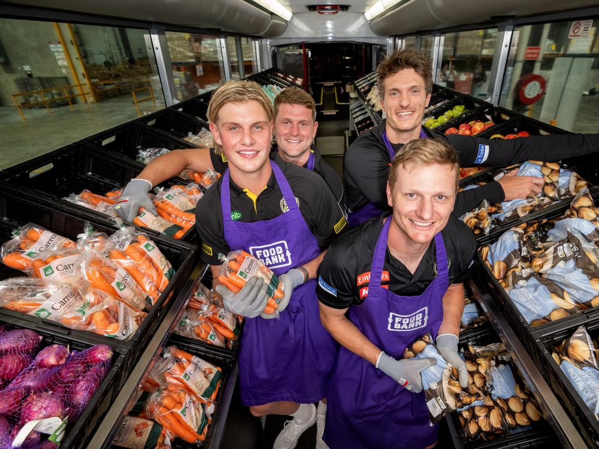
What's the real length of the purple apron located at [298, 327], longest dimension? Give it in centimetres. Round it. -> around 81 centimetres
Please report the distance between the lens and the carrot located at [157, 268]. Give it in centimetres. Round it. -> around 116 centimetres
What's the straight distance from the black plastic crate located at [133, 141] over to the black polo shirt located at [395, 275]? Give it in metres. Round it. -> around 1.38 metres
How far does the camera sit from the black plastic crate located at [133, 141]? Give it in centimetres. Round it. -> around 181 centimetres
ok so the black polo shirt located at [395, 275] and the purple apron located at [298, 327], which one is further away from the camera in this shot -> the purple apron
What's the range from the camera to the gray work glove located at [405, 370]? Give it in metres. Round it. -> around 1.10 metres
